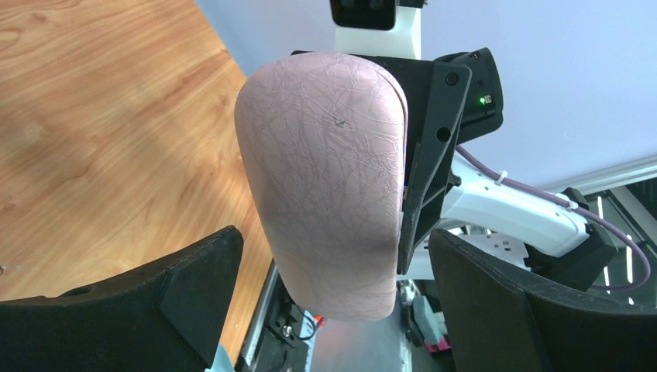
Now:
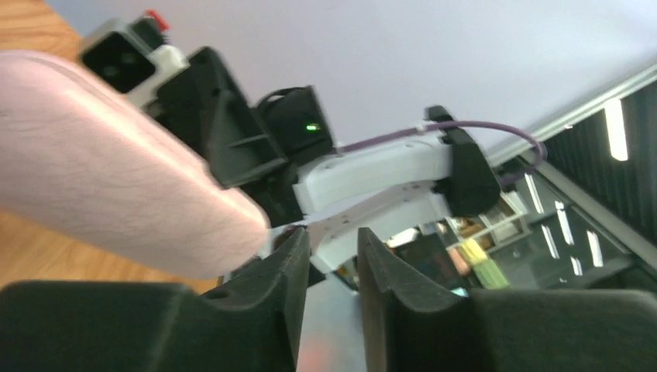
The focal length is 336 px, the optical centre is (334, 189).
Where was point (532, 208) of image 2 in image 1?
hidden
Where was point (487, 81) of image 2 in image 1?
[604, 99]
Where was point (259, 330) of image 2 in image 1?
on the gripper
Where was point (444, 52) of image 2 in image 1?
[562, 57]
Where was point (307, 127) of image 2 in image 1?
moved
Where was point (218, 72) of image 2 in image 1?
moved
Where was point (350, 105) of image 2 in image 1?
hidden
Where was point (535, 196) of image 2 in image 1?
hidden
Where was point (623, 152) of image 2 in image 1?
out of view
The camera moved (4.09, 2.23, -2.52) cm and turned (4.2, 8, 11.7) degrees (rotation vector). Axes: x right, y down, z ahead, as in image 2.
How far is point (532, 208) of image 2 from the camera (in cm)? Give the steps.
Same point in image 1: hidden, so can't triangulate
Depth by eye ≈ 412.6 cm
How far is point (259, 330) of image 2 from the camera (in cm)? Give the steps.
Same point in image 1: it moves with the camera, so can't triangulate
Depth by eye ≈ 6.0 cm
